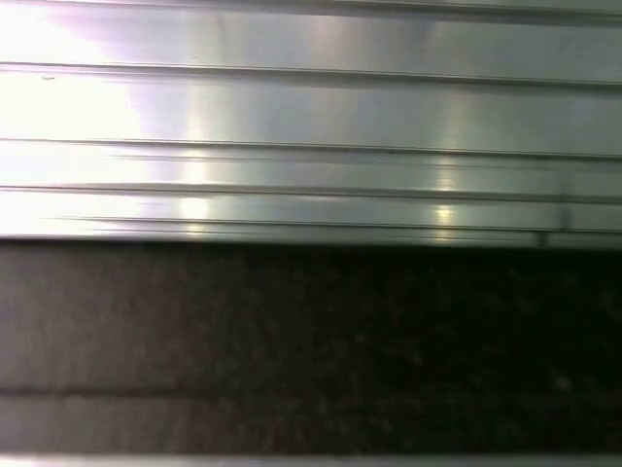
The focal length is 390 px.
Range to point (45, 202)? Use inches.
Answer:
8.5 in
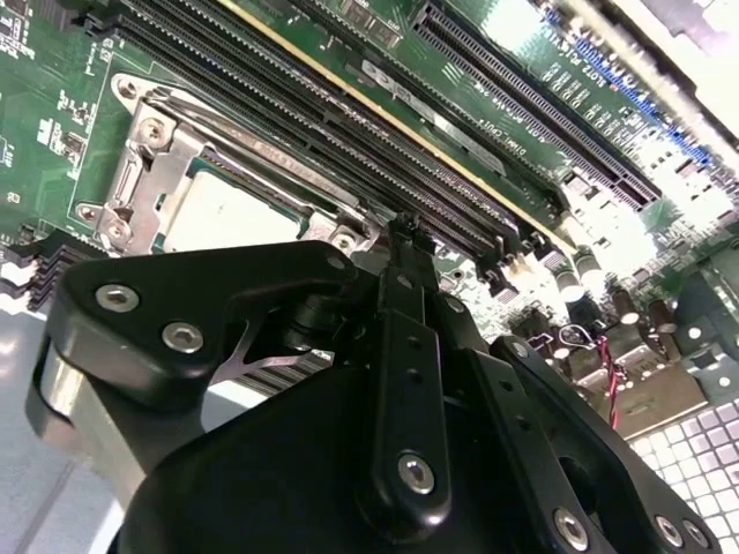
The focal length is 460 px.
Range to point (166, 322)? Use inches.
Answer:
2.9 in
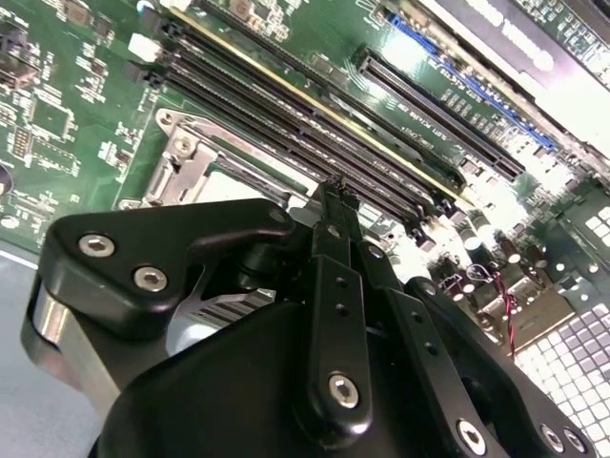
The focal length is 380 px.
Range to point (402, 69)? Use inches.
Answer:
6.1 in
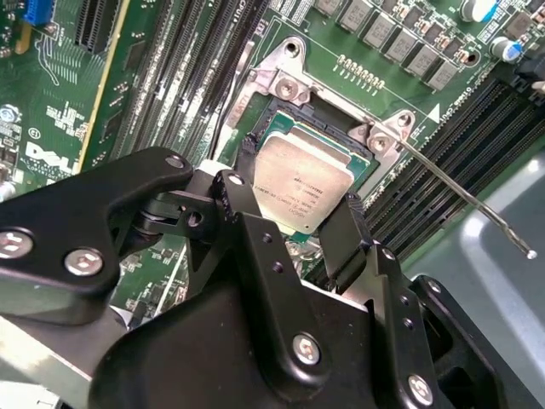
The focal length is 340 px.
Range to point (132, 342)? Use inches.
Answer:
2.2 in
